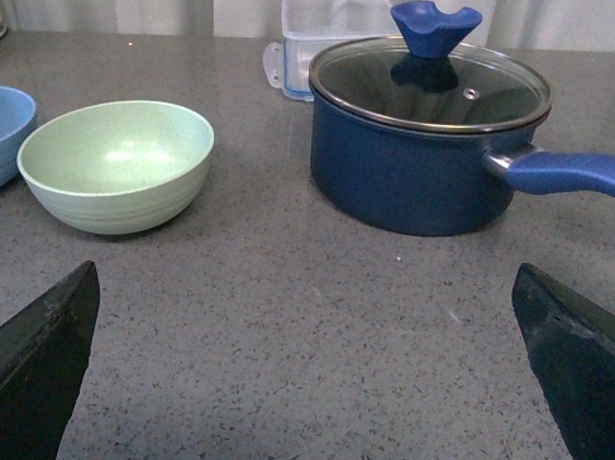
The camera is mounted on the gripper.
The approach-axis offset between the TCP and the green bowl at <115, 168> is 0.273 m.
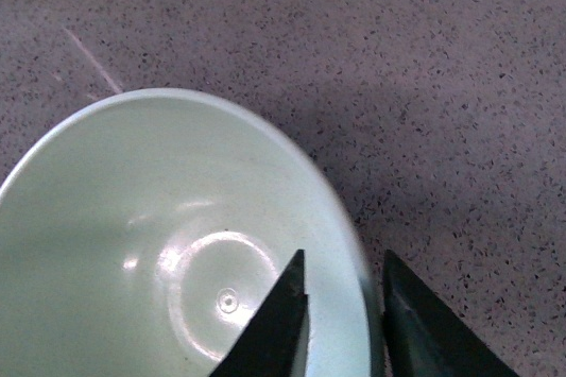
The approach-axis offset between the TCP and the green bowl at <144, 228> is 0.051 m.
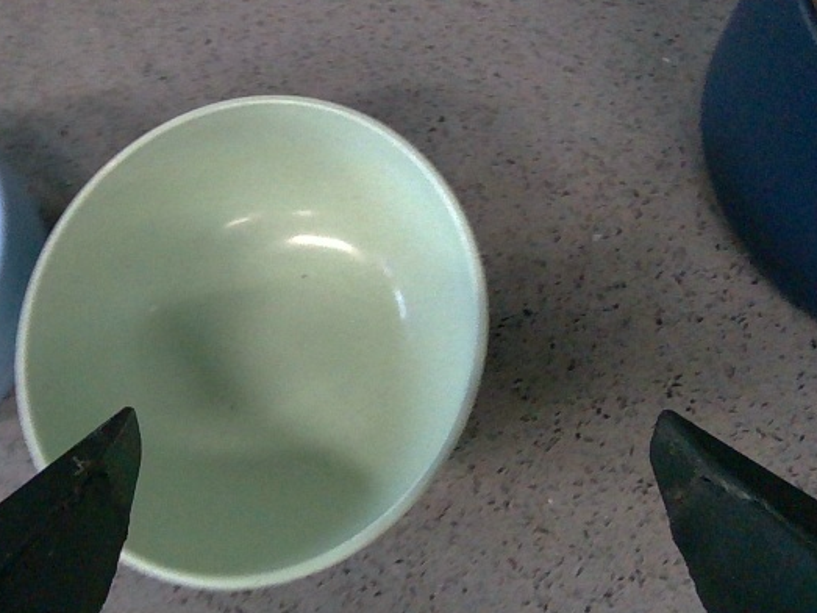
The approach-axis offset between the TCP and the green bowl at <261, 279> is 0.117 m.
